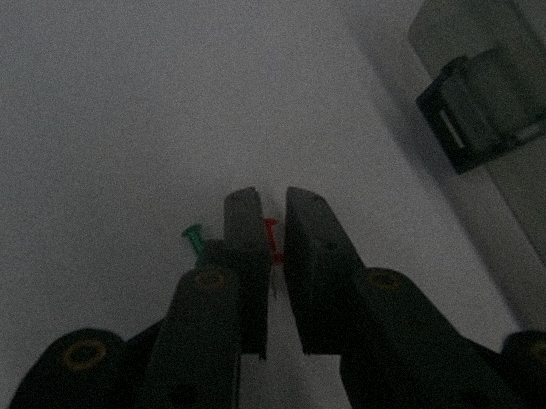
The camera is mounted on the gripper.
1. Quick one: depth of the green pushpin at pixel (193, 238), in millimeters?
Close to 113 mm.
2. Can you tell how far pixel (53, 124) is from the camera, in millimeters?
It's roughly 124 mm from the lens.
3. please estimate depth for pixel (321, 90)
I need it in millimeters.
128 mm.
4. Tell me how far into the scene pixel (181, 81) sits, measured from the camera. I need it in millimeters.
Around 127 mm.
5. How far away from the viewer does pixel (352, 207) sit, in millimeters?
Its depth is about 121 mm.
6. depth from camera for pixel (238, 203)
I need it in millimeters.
That's 89 mm.
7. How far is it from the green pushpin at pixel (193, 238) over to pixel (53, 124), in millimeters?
Best guess: 64 mm.
